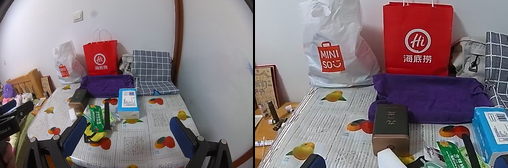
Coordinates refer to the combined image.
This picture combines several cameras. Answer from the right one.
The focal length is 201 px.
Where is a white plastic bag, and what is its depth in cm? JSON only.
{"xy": [335, 45], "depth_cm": 56.1}
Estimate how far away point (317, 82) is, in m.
0.670
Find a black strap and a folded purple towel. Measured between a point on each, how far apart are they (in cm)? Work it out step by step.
Black strap: pixel (474, 162), depth ≈ 37.8 cm
Folded purple towel: pixel (430, 97), depth ≈ 64.5 cm
Difference across the image ≈ 14.9 cm
Depth difference = 64.5 - 37.8 = 26.7 cm
Straight-line distance = √(difference across the image² + depth difference²) = √(14.9² + 26.7²) = 30.6 cm
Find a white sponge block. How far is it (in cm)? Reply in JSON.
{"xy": [394, 167], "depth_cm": 35.9}
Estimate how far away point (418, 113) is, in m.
0.529
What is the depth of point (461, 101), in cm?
63.0
